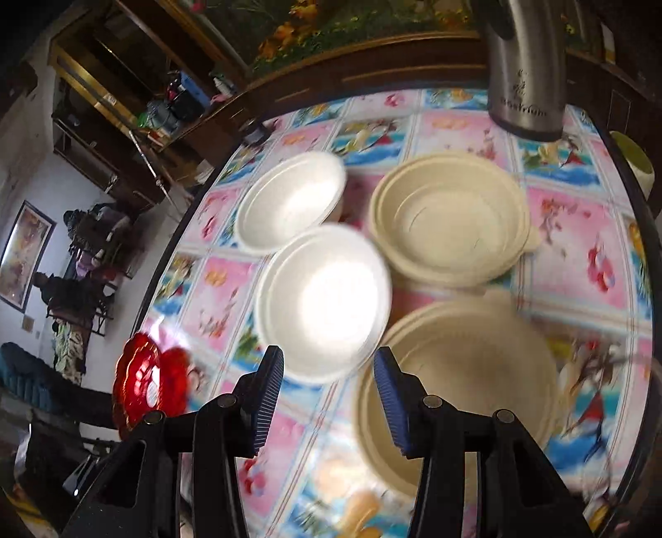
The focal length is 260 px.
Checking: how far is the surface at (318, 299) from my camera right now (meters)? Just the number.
0.229
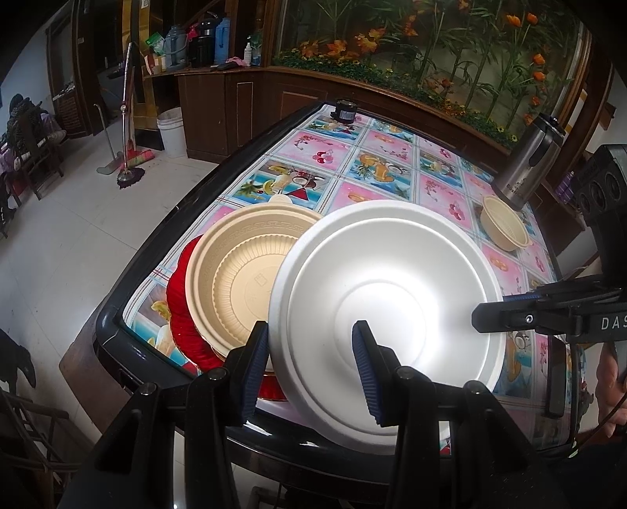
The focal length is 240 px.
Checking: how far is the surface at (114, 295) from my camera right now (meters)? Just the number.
0.220
